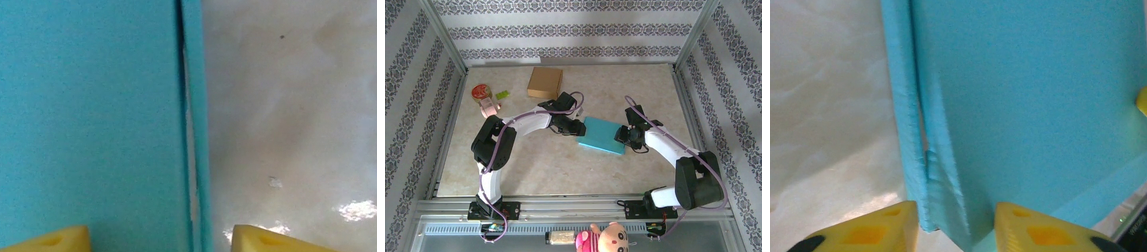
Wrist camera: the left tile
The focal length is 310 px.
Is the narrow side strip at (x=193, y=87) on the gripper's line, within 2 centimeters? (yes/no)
no
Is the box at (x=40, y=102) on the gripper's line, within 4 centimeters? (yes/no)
no
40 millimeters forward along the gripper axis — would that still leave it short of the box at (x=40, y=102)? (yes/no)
no
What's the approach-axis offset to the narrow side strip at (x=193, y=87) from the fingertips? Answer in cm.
1.4 centimeters
